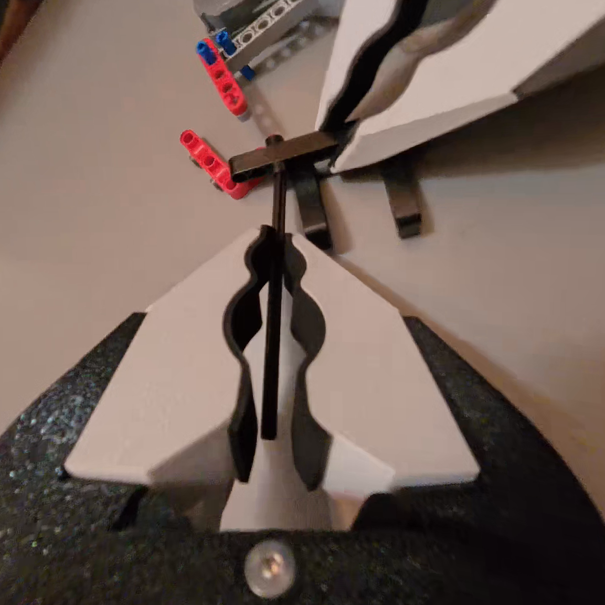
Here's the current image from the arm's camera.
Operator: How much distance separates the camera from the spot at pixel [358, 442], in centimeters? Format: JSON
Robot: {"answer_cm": 7.1}
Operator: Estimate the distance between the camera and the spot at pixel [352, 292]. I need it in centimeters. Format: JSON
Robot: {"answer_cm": 10.5}
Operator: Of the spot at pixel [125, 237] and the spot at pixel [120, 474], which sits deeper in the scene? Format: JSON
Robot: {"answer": "spot at pixel [125, 237]"}
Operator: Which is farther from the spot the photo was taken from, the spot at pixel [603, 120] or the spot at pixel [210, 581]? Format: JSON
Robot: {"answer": "spot at pixel [603, 120]"}
